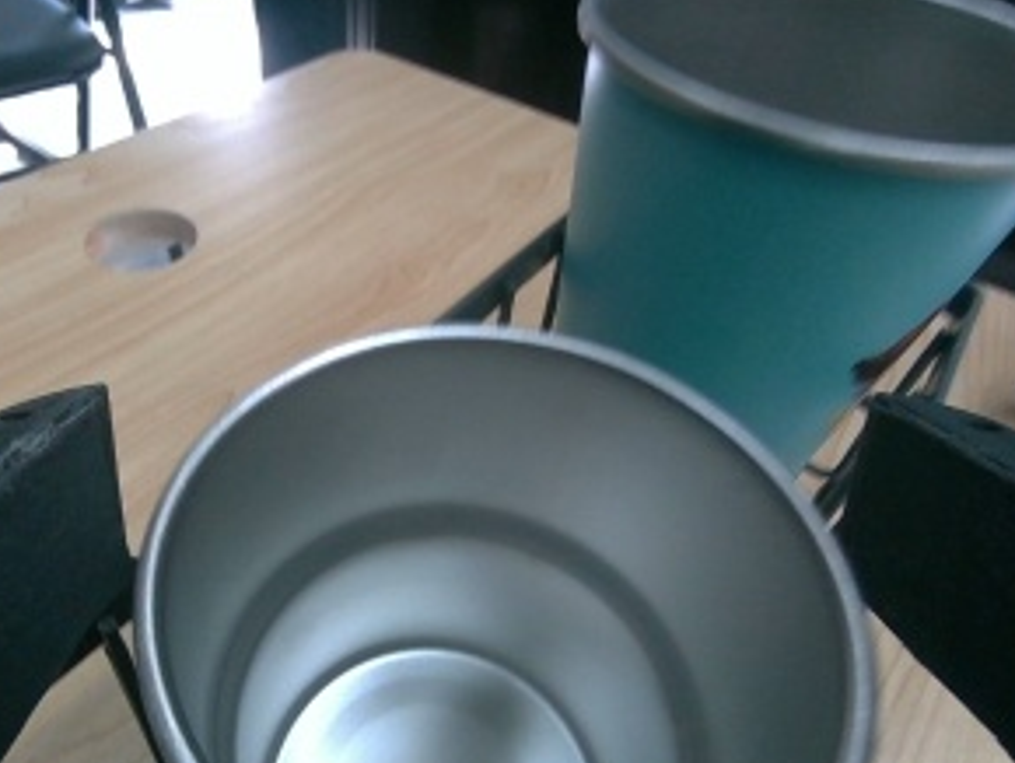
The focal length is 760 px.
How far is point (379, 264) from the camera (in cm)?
34.0
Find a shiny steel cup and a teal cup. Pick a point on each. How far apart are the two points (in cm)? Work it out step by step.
Shiny steel cup: at (498, 607), depth ≈ 13.3 cm
Teal cup: at (761, 250), depth ≈ 11.7 cm
Gap in the image plane ≈ 7.1 cm
Depth gap = 13.3 − 11.7 = 1.6 cm
Distance = √(gap in the image plane² + depth gap²) = √(7.1² + 1.6²) = 7.3 cm
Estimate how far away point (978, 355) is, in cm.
32.3
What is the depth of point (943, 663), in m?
0.076
